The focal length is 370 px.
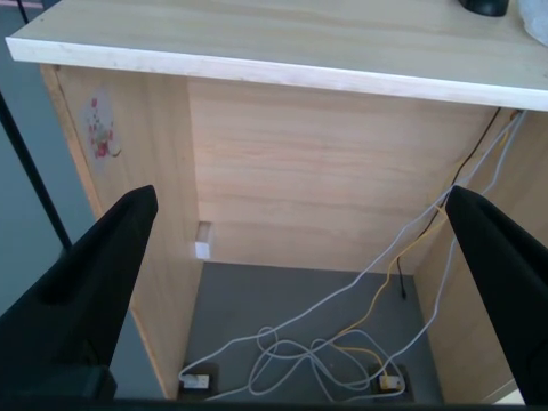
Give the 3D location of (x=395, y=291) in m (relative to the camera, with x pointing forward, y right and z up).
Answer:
(1.285, 0.414, -0.295)

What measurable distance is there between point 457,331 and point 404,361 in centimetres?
19.4

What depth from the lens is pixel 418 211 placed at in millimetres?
1118

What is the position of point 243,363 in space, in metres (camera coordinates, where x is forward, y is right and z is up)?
(1.105, -0.088, -0.464)

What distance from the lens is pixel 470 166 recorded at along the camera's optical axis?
980 millimetres

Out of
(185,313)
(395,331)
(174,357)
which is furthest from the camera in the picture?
(395,331)

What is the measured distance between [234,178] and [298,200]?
7.69 inches

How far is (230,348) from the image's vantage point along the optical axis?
1130mm

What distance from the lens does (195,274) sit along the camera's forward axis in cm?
116.2

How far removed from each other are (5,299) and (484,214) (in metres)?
1.362

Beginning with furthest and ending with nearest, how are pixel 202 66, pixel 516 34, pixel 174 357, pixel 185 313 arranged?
pixel 185 313, pixel 174 357, pixel 516 34, pixel 202 66

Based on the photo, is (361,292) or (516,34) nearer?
(516,34)

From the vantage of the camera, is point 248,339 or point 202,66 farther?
point 248,339

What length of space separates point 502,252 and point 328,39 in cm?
26.2

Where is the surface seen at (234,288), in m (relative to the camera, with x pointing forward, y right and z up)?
(1.257, -0.130, -0.275)

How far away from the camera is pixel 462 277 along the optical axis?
1041mm

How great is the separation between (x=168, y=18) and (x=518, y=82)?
0.939ft

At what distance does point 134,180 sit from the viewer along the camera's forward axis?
53.0 centimetres

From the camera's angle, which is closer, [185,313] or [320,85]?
[320,85]

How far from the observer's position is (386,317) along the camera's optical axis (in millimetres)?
1224

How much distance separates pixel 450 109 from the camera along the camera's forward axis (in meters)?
0.886

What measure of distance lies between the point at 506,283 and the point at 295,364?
1.111m

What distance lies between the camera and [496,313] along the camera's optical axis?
10.2 cm
